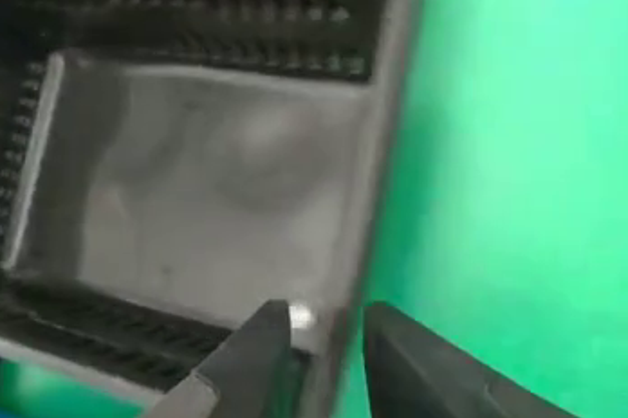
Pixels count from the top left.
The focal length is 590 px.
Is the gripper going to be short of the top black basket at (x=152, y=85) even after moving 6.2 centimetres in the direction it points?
Yes

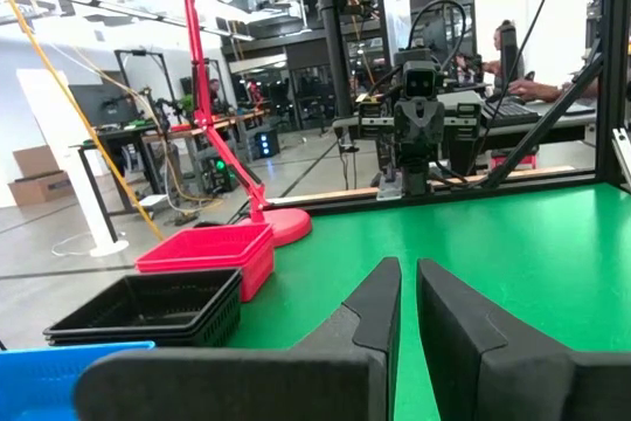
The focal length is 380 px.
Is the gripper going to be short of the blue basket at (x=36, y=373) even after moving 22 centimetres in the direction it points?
No

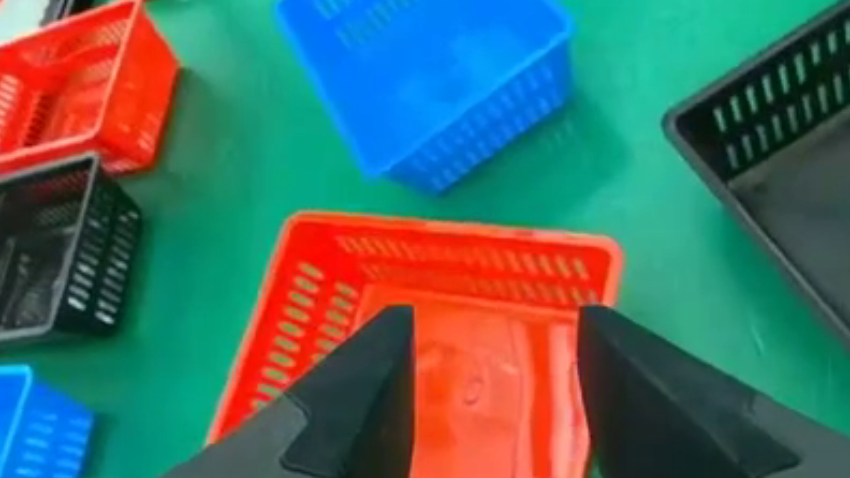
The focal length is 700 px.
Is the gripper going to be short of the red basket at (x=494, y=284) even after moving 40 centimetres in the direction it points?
No

